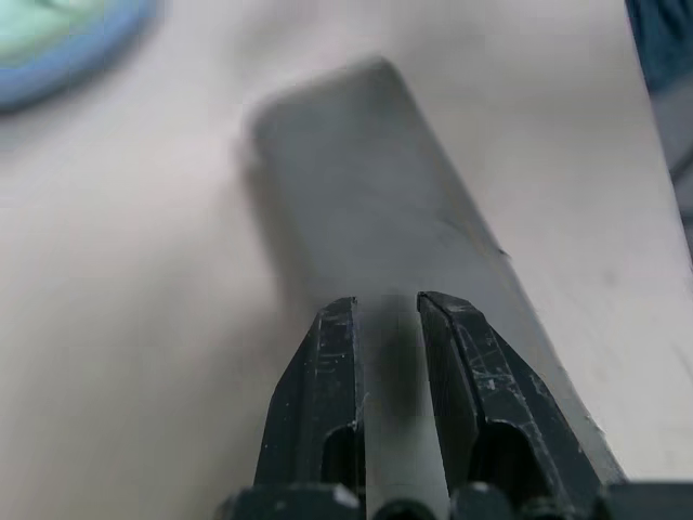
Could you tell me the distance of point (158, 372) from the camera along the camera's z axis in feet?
0.405

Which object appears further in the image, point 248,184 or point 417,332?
point 248,184

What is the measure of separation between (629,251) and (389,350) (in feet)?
0.299

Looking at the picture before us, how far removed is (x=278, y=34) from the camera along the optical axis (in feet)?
0.564

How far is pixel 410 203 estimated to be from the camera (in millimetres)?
129

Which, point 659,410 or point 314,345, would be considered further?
point 659,410

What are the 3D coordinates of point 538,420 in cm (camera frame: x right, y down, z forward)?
(2.8, 2.3, 6.1)

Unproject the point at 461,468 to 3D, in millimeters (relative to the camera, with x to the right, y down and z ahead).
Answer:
(18, 33, 68)

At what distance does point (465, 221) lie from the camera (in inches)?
5.01

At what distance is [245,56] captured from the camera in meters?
0.168

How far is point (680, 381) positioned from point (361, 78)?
140mm

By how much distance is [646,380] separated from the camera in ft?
0.397

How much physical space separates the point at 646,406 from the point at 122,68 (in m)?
0.217

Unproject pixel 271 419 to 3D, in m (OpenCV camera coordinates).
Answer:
(-0.011, 0.024, 0.064)

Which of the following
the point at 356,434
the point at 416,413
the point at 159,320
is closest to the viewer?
the point at 356,434

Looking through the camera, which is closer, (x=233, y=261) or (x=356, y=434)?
(x=356, y=434)

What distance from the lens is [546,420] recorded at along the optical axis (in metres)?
0.061

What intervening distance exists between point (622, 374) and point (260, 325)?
106mm

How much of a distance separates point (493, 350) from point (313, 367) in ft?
0.101

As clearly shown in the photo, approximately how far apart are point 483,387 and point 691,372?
0.098 metres

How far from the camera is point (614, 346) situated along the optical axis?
0.125 metres

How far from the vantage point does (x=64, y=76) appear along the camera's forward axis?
168 millimetres

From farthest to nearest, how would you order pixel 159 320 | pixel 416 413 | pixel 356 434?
pixel 159 320 → pixel 416 413 → pixel 356 434
